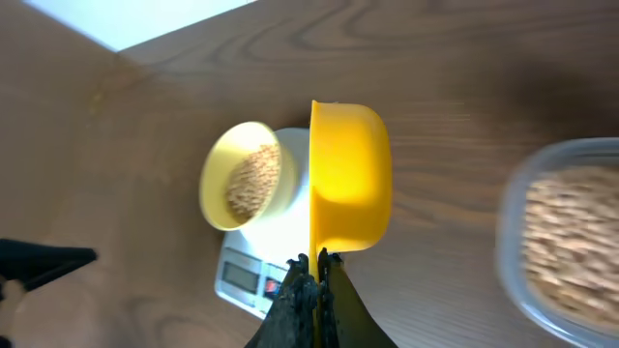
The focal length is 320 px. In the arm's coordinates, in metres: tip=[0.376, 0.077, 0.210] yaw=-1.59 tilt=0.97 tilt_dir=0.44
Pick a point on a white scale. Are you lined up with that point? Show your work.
White scale: pixel (258, 246)
Where the gripper would land if lowered vertically: (448, 300)
Error right in the picture: about -0.195 m
Error up in the picture: about 0.059 m
Picture right, in the arm's axes = (cos(yaw), sin(yaw)) = (cos(-1.59), sin(-1.59)) = (-0.019, -1.000)
Picture up, in the arm's axes = (-sin(yaw), cos(yaw)) = (1.000, -0.019)
Move = error right * picture right + error up * picture up = -0.195 * (-0.019, -1.000) + 0.059 * (1.000, -0.019) = (0.063, 0.194) m
Goal = tip + move = (0.376, 0.077) + (0.063, 0.194) = (0.439, 0.271) m
Distance to move = sqrt(0.063^2 + 0.194^2) = 0.204 m
Lined up (within 0.02 m)? 0.204 >= 0.02, so no
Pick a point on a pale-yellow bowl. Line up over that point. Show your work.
Pale-yellow bowl: pixel (250, 134)
Where the gripper would land if lowered vertically: (448, 300)
Error right in the picture: about -0.170 m
Error up in the picture: about 0.176 m
Picture right, in the arm's axes = (cos(yaw), sin(yaw)) = (cos(-1.59), sin(-1.59)) = (-0.019, -1.000)
Picture up, in the arm's axes = (-sin(yaw), cos(yaw)) = (1.000, -0.019)
Move = error right * picture right + error up * picture up = -0.170 * (-0.019, -1.000) + 0.176 * (1.000, -0.019) = (0.179, 0.167) m
Goal = tip + move = (0.376, 0.077) + (0.179, 0.167) = (0.555, 0.244) m
Distance to move = sqrt(0.179^2 + 0.167^2) = 0.245 m
Lined up before moving (within 0.02 m)? 0.245 >= 0.02, so no
